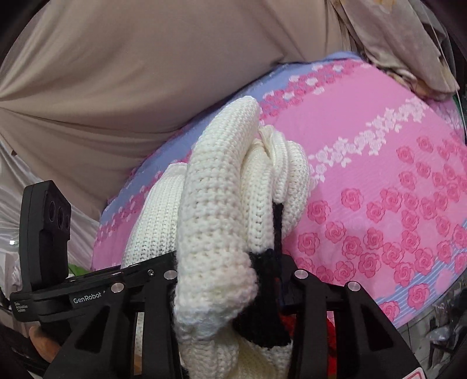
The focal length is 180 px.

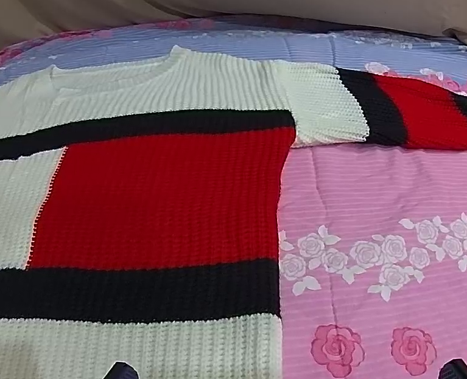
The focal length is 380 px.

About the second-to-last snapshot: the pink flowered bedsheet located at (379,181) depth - 217 mm
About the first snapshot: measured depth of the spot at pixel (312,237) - 247 mm
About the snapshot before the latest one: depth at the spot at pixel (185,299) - 64 mm
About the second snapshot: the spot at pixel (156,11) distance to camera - 663 mm
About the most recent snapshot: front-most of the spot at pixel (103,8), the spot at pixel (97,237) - The spot at pixel (97,237)
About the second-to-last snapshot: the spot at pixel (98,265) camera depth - 655 mm
